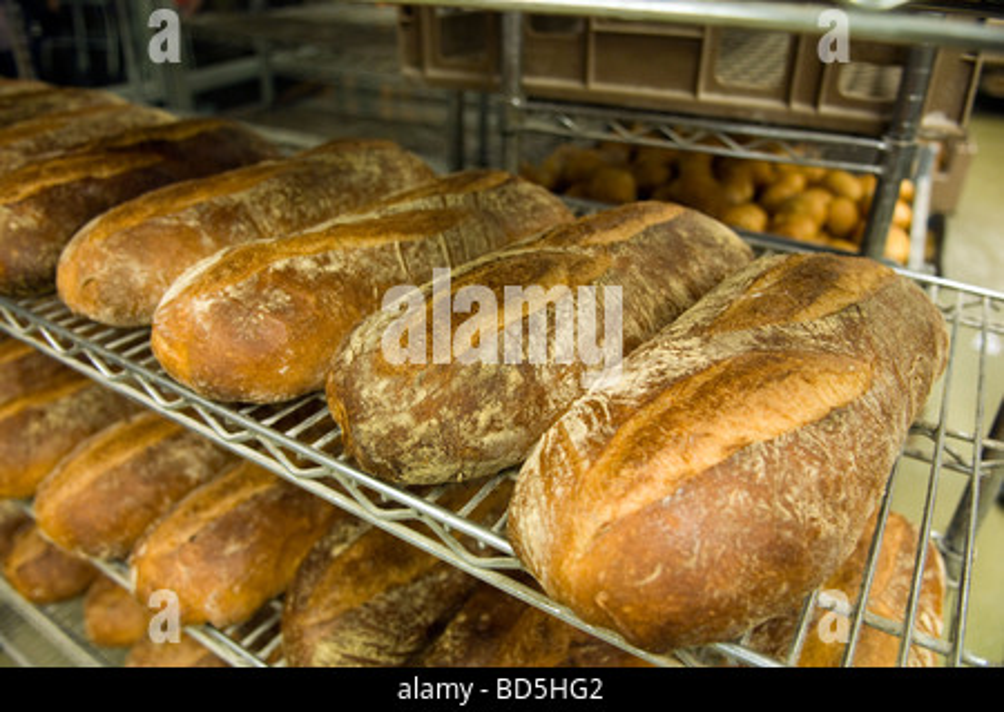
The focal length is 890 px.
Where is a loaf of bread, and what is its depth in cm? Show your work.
Location: (732, 451)
Edge pixels: (558, 599), (920, 291)
Size in pixels = √((920 - 558)² + (599 - 291)²) = 475 px
Physical size ≈ 27.0 cm
Distance = focal length × physical size / size in pixels = 890 × 27.0 / 475 = 50.6 cm
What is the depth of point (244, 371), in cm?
63.3
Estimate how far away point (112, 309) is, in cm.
71.5
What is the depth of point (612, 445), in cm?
50.4
